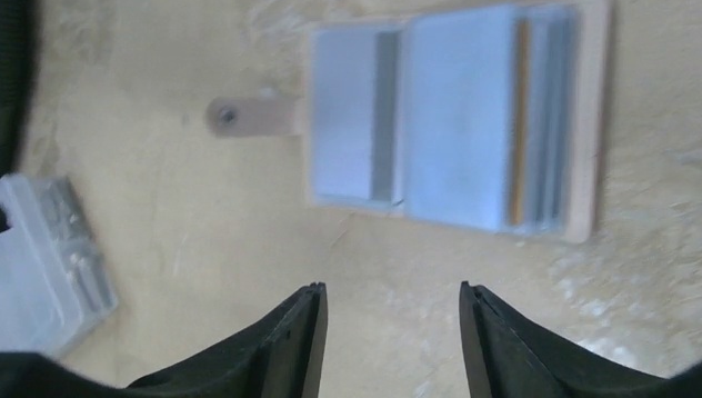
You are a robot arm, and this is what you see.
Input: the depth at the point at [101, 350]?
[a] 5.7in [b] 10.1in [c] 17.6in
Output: c
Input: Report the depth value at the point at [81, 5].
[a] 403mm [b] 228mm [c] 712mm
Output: a
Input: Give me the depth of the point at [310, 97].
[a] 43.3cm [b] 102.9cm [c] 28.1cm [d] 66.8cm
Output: c
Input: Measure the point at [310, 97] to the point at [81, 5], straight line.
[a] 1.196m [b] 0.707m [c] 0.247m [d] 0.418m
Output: c
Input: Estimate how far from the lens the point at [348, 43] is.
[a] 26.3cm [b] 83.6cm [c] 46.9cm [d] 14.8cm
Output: a
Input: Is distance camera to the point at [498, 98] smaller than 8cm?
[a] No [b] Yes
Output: a
